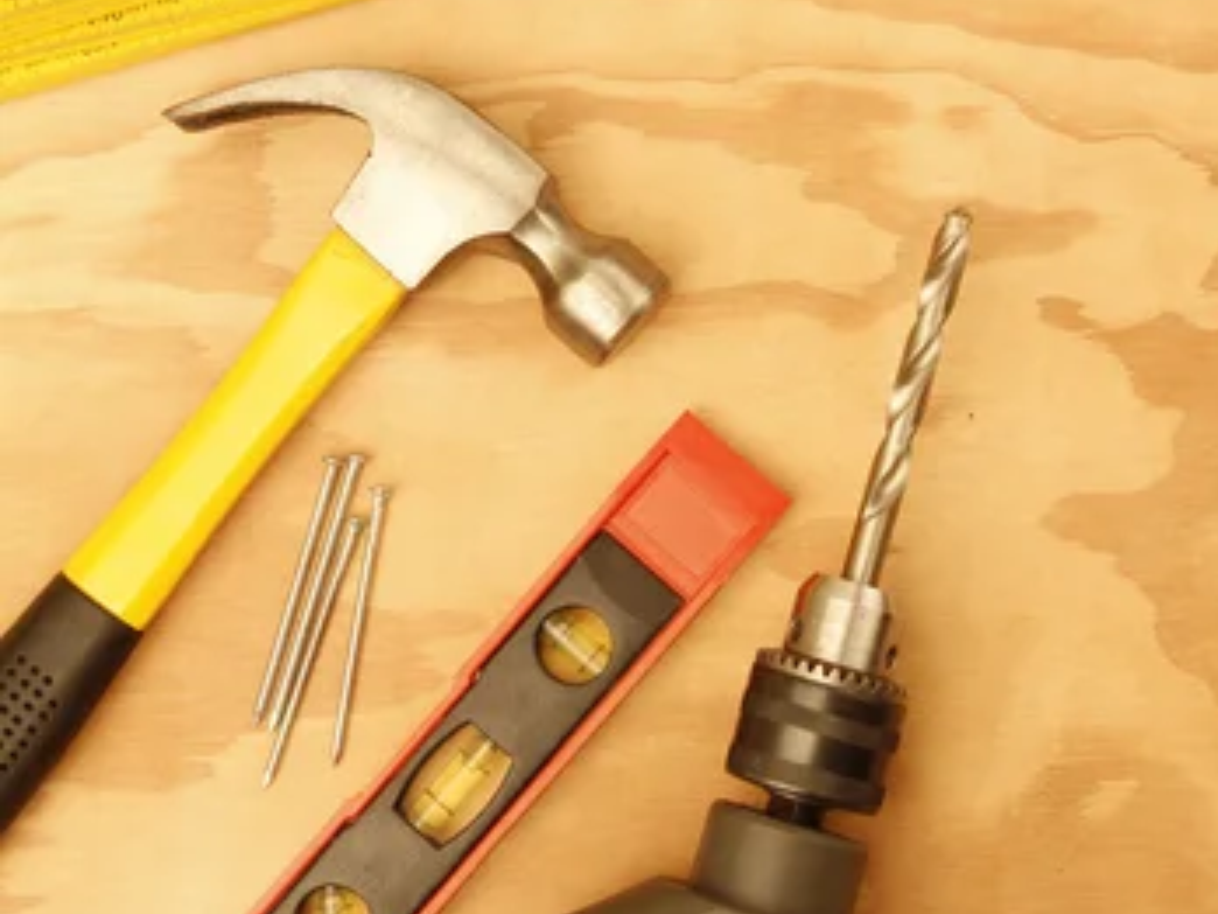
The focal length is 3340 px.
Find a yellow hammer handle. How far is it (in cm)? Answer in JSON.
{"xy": [236, 432], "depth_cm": 89.7}
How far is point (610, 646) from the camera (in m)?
0.901
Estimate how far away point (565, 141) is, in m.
0.942
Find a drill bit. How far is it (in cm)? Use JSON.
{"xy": [908, 400], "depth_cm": 87.1}
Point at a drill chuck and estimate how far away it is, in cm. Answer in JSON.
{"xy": [817, 737], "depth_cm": 84.9}
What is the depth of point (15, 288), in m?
0.928
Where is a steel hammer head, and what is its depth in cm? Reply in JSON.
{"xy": [456, 197], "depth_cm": 90.5}
